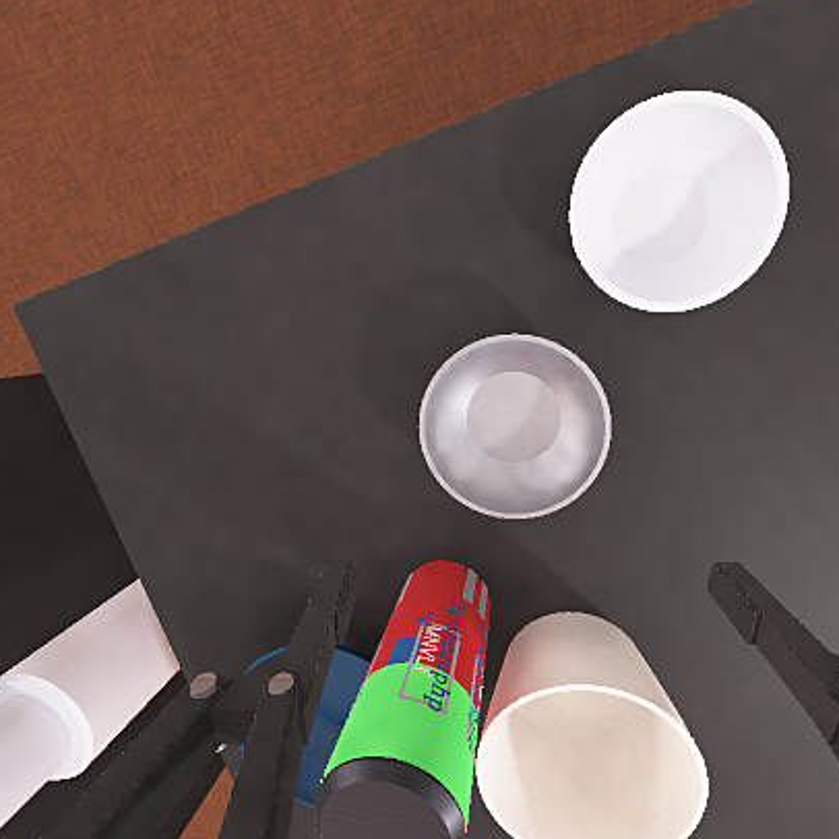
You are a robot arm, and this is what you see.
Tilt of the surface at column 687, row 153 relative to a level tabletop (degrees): 35 degrees
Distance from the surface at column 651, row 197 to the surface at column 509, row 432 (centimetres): 13.2 centimeters
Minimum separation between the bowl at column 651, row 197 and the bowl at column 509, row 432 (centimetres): 3.0 centimeters
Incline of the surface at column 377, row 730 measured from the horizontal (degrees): 90 degrees
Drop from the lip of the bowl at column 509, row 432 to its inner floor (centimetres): 2.6 centimeters
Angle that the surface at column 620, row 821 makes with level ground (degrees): 81 degrees
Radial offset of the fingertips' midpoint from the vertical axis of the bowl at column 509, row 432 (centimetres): 1.9 centimeters
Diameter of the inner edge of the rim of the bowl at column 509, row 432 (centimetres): 8.6 centimeters
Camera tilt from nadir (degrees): 18 degrees
